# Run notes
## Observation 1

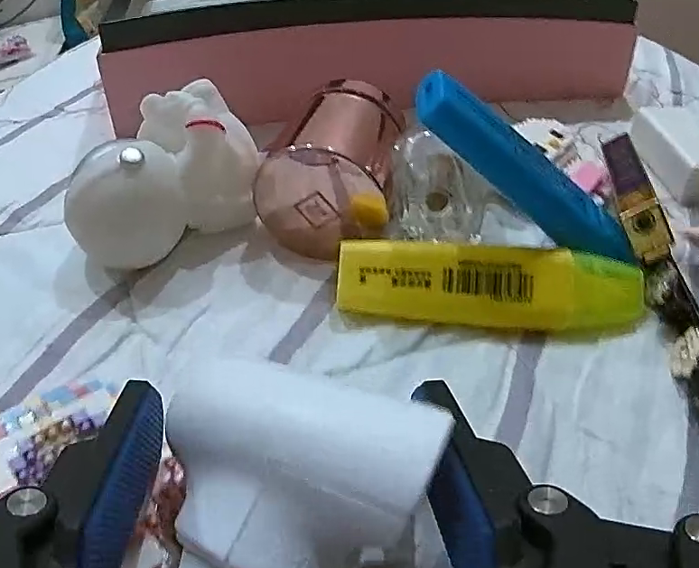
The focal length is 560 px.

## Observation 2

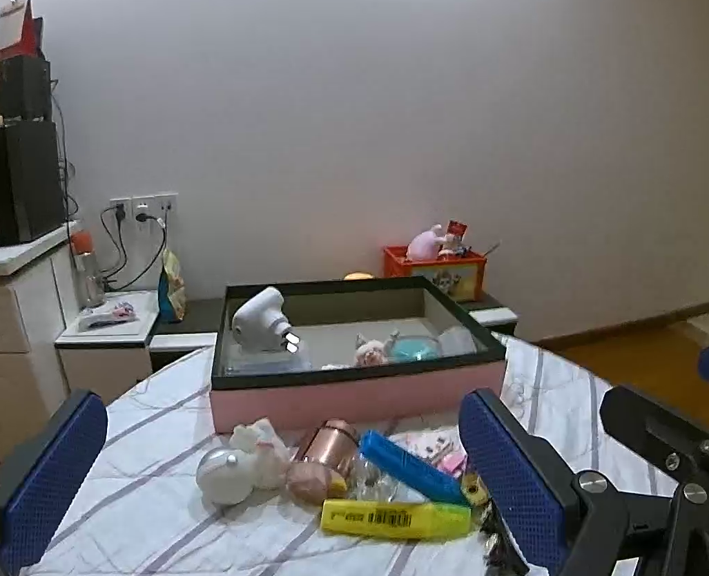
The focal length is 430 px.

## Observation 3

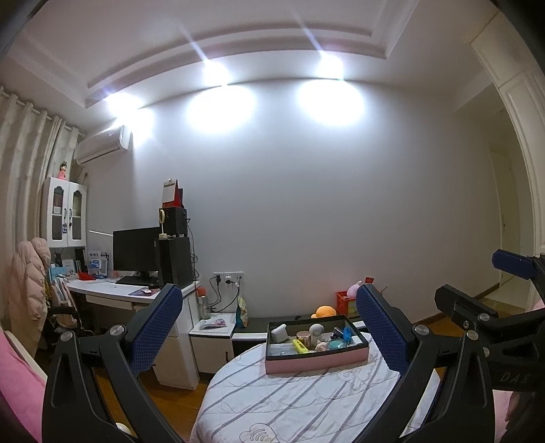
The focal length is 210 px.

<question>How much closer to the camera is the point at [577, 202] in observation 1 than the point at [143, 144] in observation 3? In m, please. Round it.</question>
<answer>1.56 m</answer>
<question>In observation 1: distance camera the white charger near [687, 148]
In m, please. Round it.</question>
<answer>0.22 m</answer>
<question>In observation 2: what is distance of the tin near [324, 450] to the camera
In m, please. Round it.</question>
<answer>0.29 m</answer>
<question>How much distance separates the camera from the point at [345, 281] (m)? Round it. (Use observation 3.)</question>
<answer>1.58 m</answer>
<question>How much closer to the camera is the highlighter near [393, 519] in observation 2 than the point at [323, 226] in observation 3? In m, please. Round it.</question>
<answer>1.36 m</answer>
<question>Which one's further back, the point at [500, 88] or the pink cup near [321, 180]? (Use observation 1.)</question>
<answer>The point at [500, 88]</answer>
